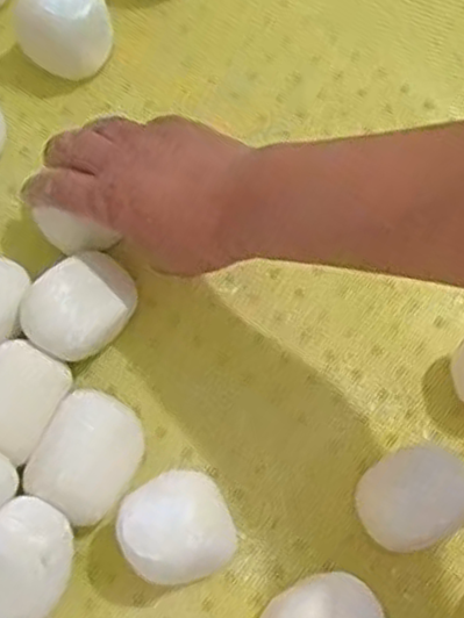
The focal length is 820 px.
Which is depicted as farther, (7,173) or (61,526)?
(7,173)

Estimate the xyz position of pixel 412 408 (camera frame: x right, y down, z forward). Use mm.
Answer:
(109, 61, 499)

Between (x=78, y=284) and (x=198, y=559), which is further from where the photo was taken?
(x=78, y=284)

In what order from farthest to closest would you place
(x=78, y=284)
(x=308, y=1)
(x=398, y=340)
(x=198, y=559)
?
(x=308, y=1), (x=398, y=340), (x=78, y=284), (x=198, y=559)

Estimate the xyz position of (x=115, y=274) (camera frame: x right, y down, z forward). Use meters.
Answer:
(-0.069, -0.020, 0.488)

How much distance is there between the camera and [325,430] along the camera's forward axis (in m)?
0.489

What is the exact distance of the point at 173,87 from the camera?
0.564 meters

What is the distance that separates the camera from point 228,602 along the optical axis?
45.4 cm

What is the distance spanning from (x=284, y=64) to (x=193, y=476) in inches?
11.89

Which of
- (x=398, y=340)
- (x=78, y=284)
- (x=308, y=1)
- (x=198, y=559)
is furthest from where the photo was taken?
(x=308, y=1)

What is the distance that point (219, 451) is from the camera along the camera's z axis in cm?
47.9

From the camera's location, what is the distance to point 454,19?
0.601 meters

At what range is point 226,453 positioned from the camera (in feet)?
1.569

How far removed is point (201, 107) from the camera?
1.849 ft

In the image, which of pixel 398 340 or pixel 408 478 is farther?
pixel 398 340

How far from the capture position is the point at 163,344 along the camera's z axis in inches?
19.62

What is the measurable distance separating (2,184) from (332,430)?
0.874 ft

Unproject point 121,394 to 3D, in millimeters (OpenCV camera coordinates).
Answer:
(-67, 52, 489)

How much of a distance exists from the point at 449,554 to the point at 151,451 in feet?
0.603

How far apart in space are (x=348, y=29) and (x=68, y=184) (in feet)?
0.802

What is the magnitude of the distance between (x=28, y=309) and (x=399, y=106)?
0.940 ft

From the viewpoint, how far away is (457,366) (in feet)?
1.649

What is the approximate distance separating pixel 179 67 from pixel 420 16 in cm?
17.4
